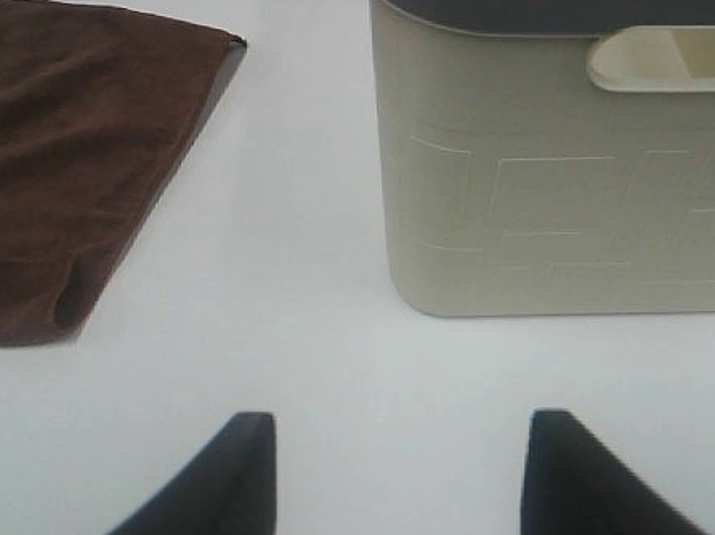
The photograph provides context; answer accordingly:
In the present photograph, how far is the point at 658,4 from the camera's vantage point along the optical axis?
0.805 feet

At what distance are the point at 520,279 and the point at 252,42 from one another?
1.012ft

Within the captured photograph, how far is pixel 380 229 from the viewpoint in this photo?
0.49 meters

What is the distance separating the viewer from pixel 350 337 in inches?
17.25

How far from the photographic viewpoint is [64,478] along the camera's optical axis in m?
0.39

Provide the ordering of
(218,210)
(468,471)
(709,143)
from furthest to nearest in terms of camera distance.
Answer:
(218,210)
(468,471)
(709,143)

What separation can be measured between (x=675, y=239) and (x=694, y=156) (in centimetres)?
6.1

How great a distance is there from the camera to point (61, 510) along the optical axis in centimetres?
38.3

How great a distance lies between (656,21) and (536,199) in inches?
4.14

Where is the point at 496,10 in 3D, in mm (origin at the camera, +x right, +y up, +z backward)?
(44, 81, -250)

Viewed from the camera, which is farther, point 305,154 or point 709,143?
point 305,154

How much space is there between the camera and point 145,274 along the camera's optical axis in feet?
1.53

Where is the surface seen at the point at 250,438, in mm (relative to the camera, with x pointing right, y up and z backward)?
(-14, -22, -106)

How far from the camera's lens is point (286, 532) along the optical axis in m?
0.37

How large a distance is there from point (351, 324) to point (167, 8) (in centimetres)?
32.4

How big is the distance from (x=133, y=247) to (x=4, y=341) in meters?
0.09

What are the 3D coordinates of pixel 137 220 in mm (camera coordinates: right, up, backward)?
(-131, 28, -489)

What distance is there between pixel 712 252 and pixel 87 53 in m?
0.43

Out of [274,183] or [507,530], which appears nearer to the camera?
[507,530]

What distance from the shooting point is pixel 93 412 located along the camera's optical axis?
0.41 meters

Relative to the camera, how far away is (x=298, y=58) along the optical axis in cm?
58.7

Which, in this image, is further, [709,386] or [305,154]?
[305,154]

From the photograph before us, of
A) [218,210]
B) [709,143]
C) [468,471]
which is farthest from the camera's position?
[218,210]
